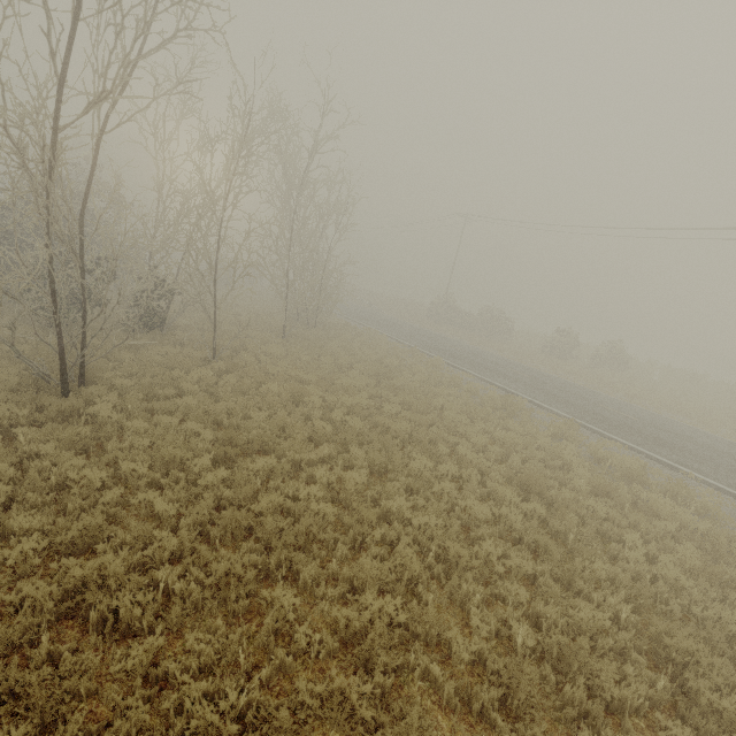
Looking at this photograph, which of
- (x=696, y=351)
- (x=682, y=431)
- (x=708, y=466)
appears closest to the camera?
(x=708, y=466)

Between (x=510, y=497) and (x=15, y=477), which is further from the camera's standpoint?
(x=510, y=497)

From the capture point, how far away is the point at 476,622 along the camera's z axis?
527 cm

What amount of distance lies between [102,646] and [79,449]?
4.80m

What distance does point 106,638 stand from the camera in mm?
4508

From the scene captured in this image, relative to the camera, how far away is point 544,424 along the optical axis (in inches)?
572

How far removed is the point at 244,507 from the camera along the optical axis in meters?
6.89

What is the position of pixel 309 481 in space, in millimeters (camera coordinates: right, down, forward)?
(-1333, 2600, 8445)

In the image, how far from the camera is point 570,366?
2698 centimetres

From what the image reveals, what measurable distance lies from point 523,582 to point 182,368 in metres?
12.1

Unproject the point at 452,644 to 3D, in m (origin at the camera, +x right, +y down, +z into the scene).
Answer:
(1.13, 3.70, 4.93)

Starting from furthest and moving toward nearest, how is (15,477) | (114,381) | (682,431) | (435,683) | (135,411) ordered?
(682,431) → (114,381) → (135,411) → (15,477) → (435,683)

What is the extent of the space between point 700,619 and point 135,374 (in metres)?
15.3

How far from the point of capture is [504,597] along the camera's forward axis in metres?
6.05

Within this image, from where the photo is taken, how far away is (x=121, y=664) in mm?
3910

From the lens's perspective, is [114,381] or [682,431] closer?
[114,381]

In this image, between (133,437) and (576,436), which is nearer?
(133,437)

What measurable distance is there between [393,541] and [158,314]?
14648 mm

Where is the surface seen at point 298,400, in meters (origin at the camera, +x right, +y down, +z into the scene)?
(-2.32, 1.09, 12.26)

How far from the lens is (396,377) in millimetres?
16812
